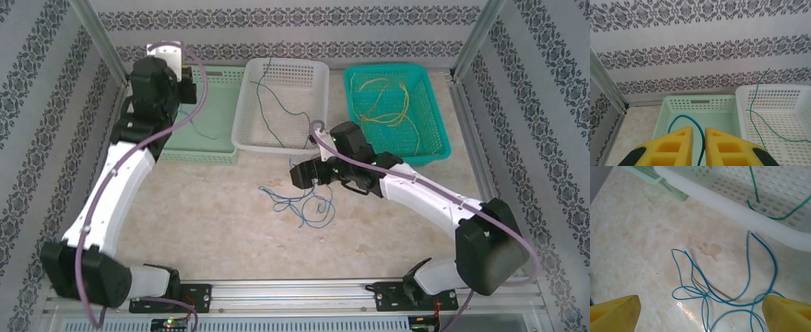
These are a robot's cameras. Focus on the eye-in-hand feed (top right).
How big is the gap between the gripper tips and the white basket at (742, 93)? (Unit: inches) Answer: 15.3 inches.
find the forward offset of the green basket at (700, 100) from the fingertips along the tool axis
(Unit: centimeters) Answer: 34.0 centimeters.
